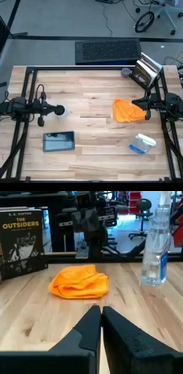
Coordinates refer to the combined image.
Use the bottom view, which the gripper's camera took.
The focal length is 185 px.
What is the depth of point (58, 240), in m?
1.03
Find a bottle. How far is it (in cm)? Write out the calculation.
Location: (155, 241)
Endpoints: (148, 230), (171, 234)
Span in pixels = sqrt((171 - 148)**2 + (234 - 230)**2) = 23 px
True span ~ 5.5 cm
Depth = focal length * true span / span in pixels = 185 * 5.5 / 23 = 44.2 cm
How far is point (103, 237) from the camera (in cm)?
70.4
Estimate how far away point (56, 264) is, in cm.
73.6
